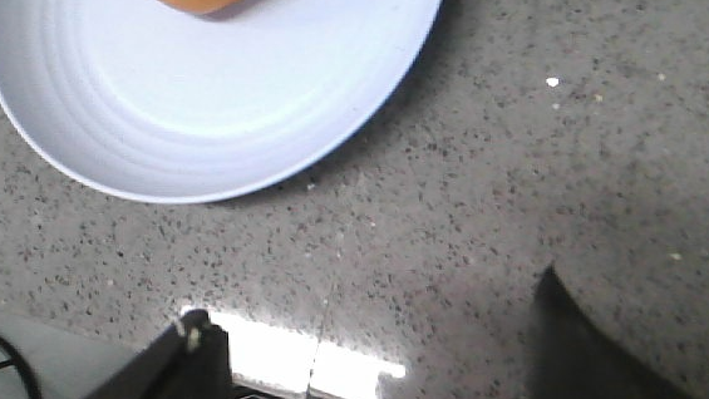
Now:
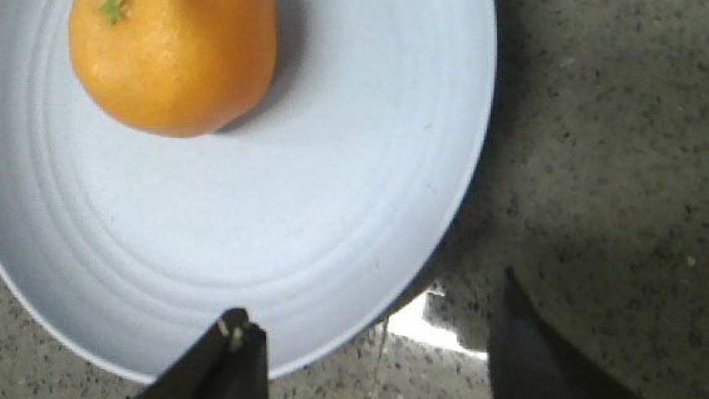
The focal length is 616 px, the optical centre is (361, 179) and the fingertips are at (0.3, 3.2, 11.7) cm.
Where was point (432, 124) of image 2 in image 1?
[400, 5]
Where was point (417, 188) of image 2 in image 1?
[387, 51]
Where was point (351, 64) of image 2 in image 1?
out of view
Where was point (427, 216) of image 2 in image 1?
[394, 68]
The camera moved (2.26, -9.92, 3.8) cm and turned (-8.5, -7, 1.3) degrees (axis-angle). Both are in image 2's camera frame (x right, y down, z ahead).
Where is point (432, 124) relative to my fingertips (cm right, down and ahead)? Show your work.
Match in image 1: (400, 5)
Lens distortion: small
Corrected for the turn = (400, 5) rotated by (8.5, 7, -1.3) degrees = (476, -104)
Shift in y = -104 − 124 = -228 px
Pixels from centre = -104 − 179 = -283 px
Depth = (focal length × move down − pixels from centre × move ahead) ÷ shift = (616 × (-9.92) − (-283) × 3.8) ÷ (-228) = (-6110.72 − (-1075.4)) ÷ (-228) = -5035.32 ÷ (-228) = 22.1 cm
Right of the camera = (x − centre x) × depth ÷ focal length = (432 − 361) × 22.1 ÷ 616 = 2.5 cm
Down from the camera = (y − centre y) × depth ÷ focal length = (124 − 179) × 22.1 ÷ 616 = -2.0 cm
Offset = (right, down, depth) − fingertips = (2.5, -2.0, 22.1) − (0.3, 3.2, 11.7) = (2.2, -5.2, 10.4) cm
Is that point where the fingertips would close? no
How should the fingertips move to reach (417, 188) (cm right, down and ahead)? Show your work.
Match in image 1: (387, 51)
Lens distortion: small
Corrected for the turn = (387, 51) rotated by (8.5, 7, -1.3) degrees = (462, -52)
Shift in y = -52 − 188 = -240 px
Pixels from centre = -52 − 179 = -231 px
Depth = (focal length × move down − pixels from centre × move ahead) ÷ shift = (616 × (-9.92) − (-231) × 3.8) ÷ (-240) = (-6110.72 − (-877.8)) ÷ (-240) = -5232.92 ÷ (-240) = 21.8 cm
Right of the camera = (x − centre x) × depth ÷ focal length = (417 − 361) × 21.8 ÷ 616 = 2.0 cm
Down from the camera = (y − centre y) × depth ÷ focal length = (188 − 179) × 21.8 ÷ 616 = 0.3 cm
Offset = (right, down, depth) − fingertips = (2.0, 0.3, 21.8) − (0.3, 3.2, 11.7) = (1.7, -2.9, 10.1) cm
Is that point where the fingertips would close? no
